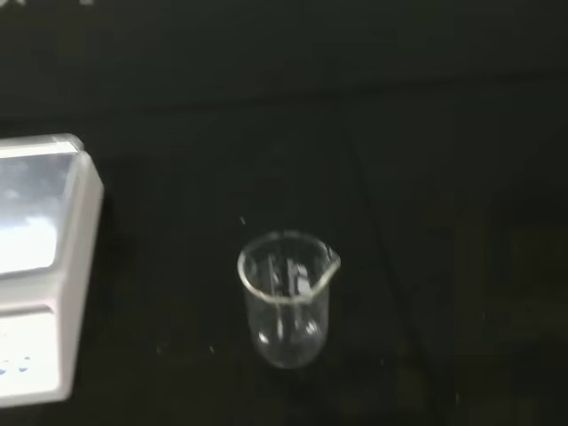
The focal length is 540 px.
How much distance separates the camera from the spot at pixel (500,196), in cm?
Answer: 55.1 cm
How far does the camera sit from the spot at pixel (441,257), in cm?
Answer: 50.5 cm
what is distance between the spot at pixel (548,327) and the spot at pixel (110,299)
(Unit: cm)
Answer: 37.5 cm
